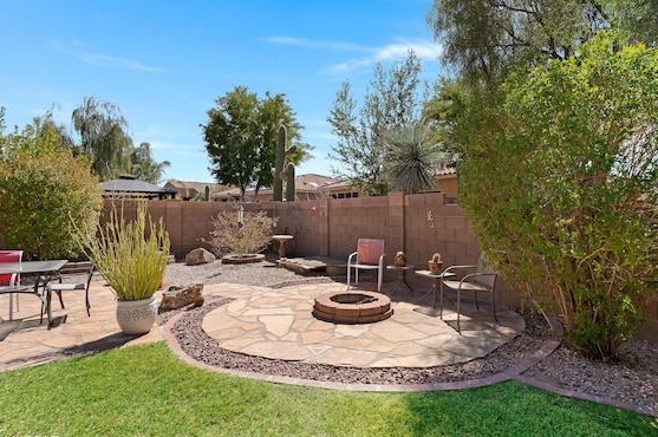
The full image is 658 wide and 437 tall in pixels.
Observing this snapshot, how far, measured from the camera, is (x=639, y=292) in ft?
11.1

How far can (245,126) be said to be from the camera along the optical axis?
22.8 m

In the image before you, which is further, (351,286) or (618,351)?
(351,286)

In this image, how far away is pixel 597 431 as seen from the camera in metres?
2.39

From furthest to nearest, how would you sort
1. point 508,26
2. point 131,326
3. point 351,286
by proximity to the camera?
1. point 508,26
2. point 351,286
3. point 131,326

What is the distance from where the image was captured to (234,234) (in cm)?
1077

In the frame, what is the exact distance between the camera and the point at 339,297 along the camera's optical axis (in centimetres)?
562

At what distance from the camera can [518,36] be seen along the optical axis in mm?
9211

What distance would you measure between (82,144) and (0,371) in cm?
2210

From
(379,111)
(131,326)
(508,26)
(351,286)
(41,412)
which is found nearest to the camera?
(41,412)

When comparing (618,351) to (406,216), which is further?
(406,216)

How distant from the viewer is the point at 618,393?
9.55 ft

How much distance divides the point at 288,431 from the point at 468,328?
2912 millimetres

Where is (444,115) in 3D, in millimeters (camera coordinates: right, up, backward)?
(4416, 3943, -13741)

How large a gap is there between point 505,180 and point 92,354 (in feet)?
14.9

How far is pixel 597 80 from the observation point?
323 centimetres

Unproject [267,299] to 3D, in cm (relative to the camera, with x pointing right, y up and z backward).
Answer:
(-103, -135, -615)

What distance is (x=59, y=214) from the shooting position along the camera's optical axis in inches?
317

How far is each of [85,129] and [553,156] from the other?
24789 mm

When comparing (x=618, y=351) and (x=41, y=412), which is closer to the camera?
(x=41, y=412)

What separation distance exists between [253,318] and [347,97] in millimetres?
12549

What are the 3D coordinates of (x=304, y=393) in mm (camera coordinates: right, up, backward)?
(-197, -1400, -2938)

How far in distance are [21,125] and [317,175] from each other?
70.2 ft
